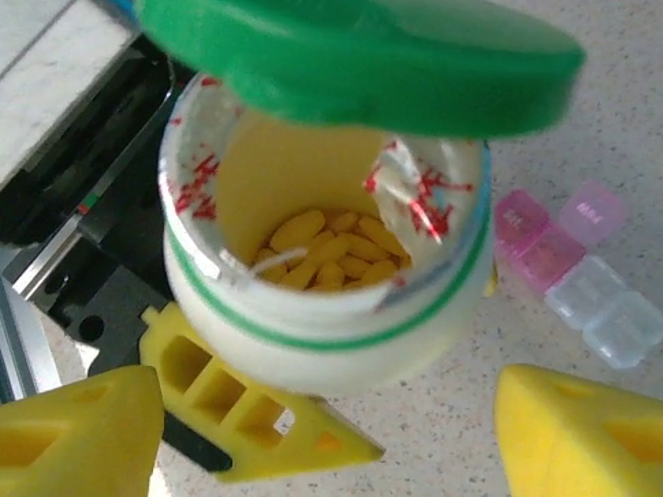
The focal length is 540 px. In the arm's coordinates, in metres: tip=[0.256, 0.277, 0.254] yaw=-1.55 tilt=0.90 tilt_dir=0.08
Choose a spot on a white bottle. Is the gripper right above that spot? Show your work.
White bottle: pixel (317, 318)
Going straight down, the gripper lands at: (327, 392)
Gap right in the picture ≈ 0.003 m
Gap up in the picture ≈ 0.004 m
Picture right, in the arm's axes = (cos(yaw), sin(yaw)) = (cos(-1.55), sin(-1.55)) = (0.021, -1.000)
Picture up, in the arm's axes = (-sin(yaw), cos(yaw)) = (1.000, 0.021)
Move = gap right * picture right + gap up * picture up = 0.003 * (0.021, -1.000) + 0.004 * (1.000, 0.021) = (0.004, -0.003) m
Goal = tip + move = (0.256, 0.277) + (0.004, -0.003) = (0.260, 0.274) m
Length of the move = sqrt(0.004^2 + (-0.003)^2) = 0.005 m
Lined up (within 0.02 m)? 0.005 < 0.02, so yes
